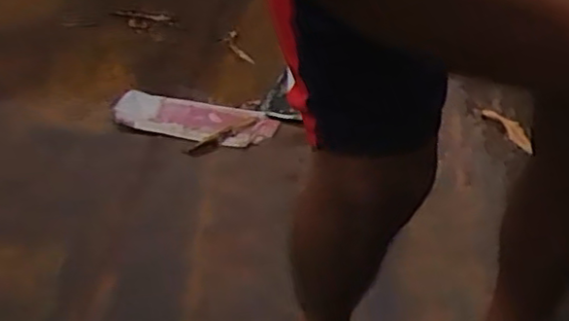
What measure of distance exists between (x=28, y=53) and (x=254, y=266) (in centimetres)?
71.6

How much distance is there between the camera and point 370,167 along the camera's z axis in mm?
491

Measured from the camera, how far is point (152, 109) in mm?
1295

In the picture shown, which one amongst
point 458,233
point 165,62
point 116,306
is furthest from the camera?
point 165,62

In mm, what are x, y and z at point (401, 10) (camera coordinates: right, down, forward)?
(64, -82, 371)

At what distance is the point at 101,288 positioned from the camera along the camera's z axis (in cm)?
102.6

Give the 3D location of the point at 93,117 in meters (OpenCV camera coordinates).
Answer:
(-0.357, -0.081, 1.296)

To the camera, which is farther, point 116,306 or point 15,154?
point 15,154

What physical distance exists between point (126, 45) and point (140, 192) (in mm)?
372

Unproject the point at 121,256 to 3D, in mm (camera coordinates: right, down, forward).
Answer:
(-255, 150, 1089)

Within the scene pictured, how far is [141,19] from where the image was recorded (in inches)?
60.07

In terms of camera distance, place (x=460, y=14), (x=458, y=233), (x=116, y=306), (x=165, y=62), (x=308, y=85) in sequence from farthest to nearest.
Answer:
(x=165, y=62)
(x=458, y=233)
(x=116, y=306)
(x=308, y=85)
(x=460, y=14)

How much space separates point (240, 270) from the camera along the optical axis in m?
1.05

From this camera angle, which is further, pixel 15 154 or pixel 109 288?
pixel 15 154

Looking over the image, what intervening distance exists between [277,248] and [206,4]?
730 millimetres

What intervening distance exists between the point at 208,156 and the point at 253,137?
93mm

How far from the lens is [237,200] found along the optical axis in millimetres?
1122

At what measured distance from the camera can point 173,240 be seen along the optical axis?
1165mm

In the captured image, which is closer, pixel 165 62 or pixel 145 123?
pixel 145 123

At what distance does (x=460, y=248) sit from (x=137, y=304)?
20.09 inches

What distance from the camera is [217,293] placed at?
101.8 centimetres

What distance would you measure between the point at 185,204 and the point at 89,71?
344 millimetres

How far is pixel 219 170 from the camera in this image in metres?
1.19
